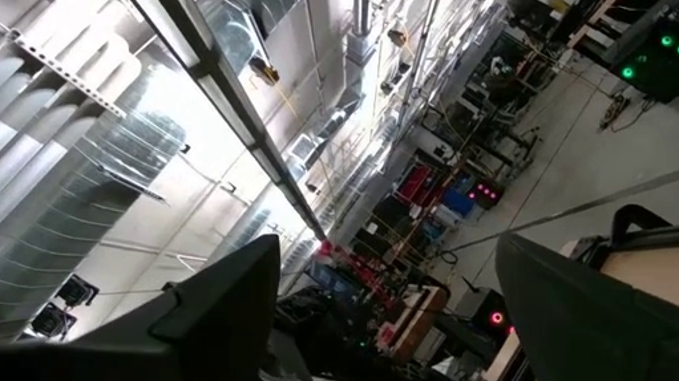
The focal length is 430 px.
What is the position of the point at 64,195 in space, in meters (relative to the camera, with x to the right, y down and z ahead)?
(-1.521, 0.028, 2.430)

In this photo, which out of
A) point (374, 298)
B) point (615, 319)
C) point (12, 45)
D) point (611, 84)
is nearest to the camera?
point (615, 319)

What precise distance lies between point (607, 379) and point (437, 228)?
5.87 m

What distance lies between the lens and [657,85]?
123.29 inches

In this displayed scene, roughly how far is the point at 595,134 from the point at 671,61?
1303 mm

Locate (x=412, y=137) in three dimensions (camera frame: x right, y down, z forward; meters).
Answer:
(0.967, -0.705, 5.656)

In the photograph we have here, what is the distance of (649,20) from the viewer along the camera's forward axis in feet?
9.68

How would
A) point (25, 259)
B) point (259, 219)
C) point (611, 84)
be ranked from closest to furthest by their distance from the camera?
1. point (25, 259)
2. point (611, 84)
3. point (259, 219)

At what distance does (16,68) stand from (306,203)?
11.445 feet

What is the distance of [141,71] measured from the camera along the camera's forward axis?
7.995ft

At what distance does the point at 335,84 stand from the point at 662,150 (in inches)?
141.10

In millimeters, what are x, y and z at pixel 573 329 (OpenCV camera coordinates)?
(42, 25, 76)

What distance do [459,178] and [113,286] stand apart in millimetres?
4140

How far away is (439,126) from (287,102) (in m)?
2.13

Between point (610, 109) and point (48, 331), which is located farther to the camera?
point (610, 109)

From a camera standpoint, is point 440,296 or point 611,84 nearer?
point 440,296

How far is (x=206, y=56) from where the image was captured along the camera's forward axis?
2.13m

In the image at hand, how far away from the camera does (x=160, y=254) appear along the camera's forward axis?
425.2cm

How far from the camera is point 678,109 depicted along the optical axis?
2944mm

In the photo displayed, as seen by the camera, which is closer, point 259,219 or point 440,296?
point 440,296

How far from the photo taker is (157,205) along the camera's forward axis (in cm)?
379.0

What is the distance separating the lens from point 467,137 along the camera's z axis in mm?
5575

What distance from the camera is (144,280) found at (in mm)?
4224
